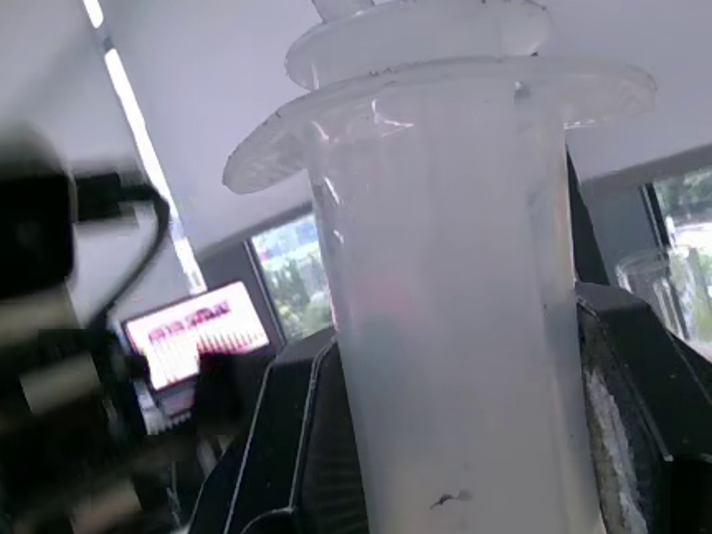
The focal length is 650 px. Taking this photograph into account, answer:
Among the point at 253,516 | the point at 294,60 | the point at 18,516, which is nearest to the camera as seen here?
the point at 253,516

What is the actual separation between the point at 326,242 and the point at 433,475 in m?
0.032

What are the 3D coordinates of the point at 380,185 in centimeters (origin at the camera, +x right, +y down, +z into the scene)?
(0.3, -0.9, 7.6)

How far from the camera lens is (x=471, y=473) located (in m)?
0.076

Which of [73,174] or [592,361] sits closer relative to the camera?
[592,361]

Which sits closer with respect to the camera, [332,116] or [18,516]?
[332,116]

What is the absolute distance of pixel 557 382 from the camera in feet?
0.253

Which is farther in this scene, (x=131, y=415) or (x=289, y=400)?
(x=131, y=415)

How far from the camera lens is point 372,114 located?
75mm

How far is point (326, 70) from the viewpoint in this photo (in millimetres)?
82

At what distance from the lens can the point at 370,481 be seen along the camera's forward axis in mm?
82

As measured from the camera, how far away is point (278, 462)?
0.067 metres

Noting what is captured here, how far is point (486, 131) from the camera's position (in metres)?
0.075

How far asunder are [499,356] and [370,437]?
0.019 meters

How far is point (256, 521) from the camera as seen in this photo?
0.196 feet

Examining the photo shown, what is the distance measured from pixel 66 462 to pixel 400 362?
123 millimetres

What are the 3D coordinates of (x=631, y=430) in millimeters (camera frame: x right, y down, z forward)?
(28, 17, 64)

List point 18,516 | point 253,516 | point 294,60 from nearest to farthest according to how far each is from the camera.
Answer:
point 253,516 < point 294,60 < point 18,516

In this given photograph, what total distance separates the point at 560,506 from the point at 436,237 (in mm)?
37

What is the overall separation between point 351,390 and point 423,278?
0.73 inches

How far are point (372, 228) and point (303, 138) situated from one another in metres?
0.015

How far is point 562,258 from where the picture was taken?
7.8cm

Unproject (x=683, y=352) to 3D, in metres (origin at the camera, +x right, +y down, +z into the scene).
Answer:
(0.035, 0.009, 0.068)
